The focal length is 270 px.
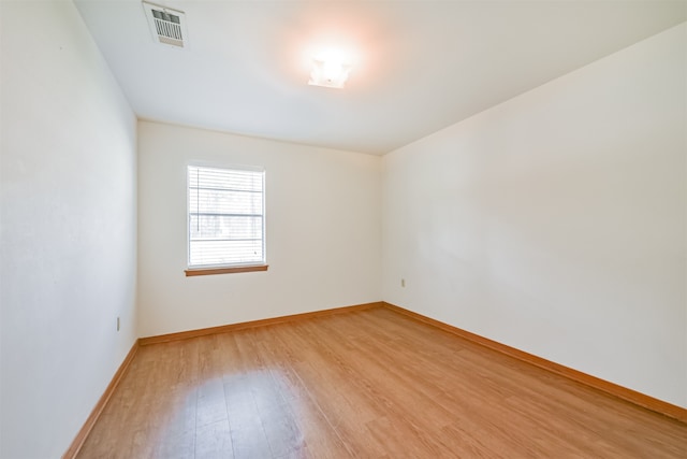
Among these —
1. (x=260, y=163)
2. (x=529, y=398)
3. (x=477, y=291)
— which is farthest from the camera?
(x=260, y=163)

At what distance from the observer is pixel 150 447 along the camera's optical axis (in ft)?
5.05

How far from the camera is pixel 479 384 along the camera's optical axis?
2180 mm

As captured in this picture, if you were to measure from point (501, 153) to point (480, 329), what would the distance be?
187 cm

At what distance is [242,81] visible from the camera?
2.25 m

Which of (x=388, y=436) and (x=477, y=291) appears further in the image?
(x=477, y=291)

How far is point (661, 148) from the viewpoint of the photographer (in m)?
1.83

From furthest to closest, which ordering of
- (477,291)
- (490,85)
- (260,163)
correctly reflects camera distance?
(260,163) > (477,291) > (490,85)

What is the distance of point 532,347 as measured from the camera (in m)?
2.49

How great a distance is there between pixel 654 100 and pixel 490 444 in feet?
8.17

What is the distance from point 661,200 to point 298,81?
2749 millimetres

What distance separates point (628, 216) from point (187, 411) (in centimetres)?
340

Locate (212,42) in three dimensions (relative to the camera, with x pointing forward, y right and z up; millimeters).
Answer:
(1797, -870, 1236)

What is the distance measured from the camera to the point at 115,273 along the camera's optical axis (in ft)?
7.22

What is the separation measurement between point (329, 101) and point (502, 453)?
9.50ft

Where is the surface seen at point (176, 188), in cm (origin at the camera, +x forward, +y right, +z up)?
(314, -193, 47)

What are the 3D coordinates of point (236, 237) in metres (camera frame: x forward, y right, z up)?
(3.51, -1.38, -0.10)

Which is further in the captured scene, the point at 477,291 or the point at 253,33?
the point at 477,291

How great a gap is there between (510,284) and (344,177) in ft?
8.60

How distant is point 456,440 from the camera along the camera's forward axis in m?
1.59

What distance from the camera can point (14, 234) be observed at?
1021 millimetres

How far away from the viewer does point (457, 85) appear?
7.82ft

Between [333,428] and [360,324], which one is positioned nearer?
[333,428]
